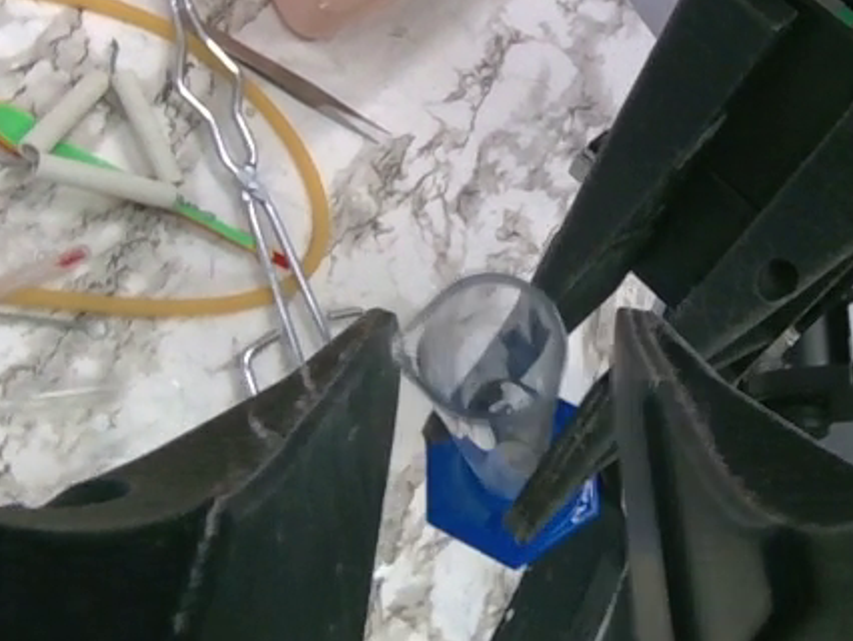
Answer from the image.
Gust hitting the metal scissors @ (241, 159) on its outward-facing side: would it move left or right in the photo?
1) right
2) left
1
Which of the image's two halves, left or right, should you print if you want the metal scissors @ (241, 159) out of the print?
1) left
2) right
2
